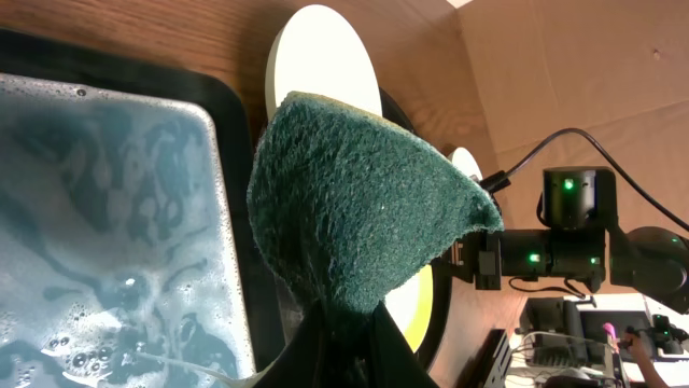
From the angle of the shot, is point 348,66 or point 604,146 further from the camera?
point 604,146

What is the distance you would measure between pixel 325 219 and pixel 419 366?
0.130ft

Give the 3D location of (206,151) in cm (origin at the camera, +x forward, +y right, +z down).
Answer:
(25.5, -10.3, -3.1)

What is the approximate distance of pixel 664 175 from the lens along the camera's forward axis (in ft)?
2.495

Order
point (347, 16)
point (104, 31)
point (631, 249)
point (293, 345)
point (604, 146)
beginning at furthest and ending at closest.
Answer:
point (604, 146) > point (347, 16) > point (631, 249) > point (104, 31) > point (293, 345)

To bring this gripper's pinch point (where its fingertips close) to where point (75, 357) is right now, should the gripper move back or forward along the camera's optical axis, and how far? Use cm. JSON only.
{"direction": "forward", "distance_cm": 7.9}

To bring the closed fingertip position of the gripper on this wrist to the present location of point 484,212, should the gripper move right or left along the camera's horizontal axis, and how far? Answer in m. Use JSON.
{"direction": "right", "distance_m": 0.038}

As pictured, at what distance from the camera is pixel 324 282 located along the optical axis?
0.283ft

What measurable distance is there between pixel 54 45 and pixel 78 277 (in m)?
0.118

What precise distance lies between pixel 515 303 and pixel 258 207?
33.30 inches

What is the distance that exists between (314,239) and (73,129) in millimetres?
186

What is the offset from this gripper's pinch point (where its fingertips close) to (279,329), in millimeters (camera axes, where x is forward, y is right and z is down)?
(150, -47, 61)

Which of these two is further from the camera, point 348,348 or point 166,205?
point 166,205

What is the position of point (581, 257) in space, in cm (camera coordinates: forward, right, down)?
(36.4, 24.7, 6.6)

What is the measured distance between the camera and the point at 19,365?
15.8cm

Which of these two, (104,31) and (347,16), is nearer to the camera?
(104,31)

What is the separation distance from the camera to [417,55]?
646 mm

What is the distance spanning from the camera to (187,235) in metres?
0.232

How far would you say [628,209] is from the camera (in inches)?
31.06

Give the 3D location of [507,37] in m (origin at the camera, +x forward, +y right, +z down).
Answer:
(0.883, 0.408, -0.400)

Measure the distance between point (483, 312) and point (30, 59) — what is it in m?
0.672

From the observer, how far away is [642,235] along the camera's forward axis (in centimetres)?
36.7

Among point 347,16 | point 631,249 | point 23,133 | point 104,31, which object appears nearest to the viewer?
point 23,133

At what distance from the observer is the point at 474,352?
563 millimetres

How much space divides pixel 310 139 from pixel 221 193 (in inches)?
7.46

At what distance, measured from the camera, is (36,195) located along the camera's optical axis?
0.175 m

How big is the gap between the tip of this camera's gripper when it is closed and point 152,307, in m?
0.163
